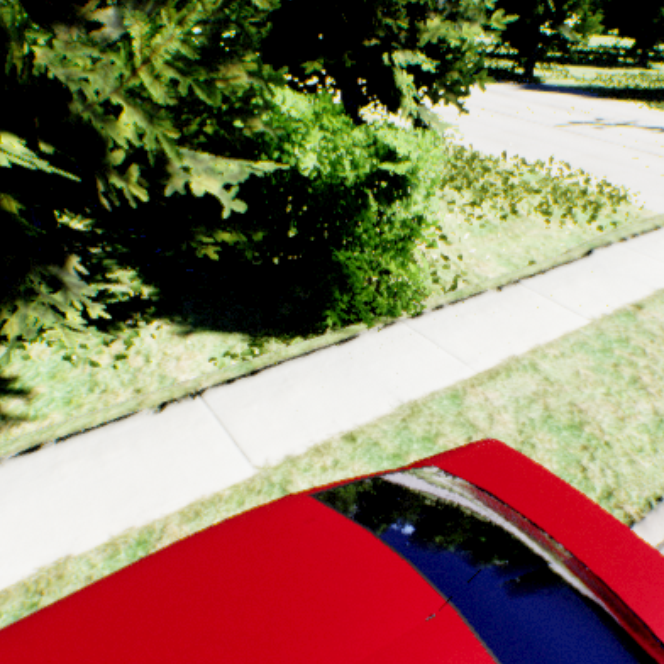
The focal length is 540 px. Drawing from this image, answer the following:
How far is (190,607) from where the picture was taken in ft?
4.76

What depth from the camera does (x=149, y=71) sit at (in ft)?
11.2

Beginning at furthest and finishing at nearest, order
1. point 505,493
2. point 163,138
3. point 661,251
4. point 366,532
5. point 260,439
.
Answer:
point 661,251 > point 260,439 > point 163,138 > point 505,493 > point 366,532

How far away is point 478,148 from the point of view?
41.4 feet

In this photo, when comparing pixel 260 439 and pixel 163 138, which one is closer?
pixel 163 138

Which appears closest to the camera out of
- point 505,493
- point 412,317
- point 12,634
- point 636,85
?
point 12,634

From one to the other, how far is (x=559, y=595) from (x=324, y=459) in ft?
8.18

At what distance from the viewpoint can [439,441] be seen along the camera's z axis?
4158 mm

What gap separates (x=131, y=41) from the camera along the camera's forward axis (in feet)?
12.9

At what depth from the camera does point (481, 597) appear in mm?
1543

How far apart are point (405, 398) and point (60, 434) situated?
8.94ft

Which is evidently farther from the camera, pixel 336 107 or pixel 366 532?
pixel 336 107

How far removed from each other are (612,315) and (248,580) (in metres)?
5.56

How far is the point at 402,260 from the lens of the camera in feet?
18.0

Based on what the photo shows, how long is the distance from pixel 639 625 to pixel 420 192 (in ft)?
13.4

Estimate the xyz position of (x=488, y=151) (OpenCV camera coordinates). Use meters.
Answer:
(3.59, -3.97, 12.39)

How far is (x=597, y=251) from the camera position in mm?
7360

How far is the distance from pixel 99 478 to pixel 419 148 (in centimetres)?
393

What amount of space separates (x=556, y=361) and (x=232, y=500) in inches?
129

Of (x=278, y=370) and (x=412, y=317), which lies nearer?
(x=278, y=370)

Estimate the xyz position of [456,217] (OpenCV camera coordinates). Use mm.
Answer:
(2041, -1783, 8777)

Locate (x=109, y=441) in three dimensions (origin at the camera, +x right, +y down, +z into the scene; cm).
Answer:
(-166, 86, 433)

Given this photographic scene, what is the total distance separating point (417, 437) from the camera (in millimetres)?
4201
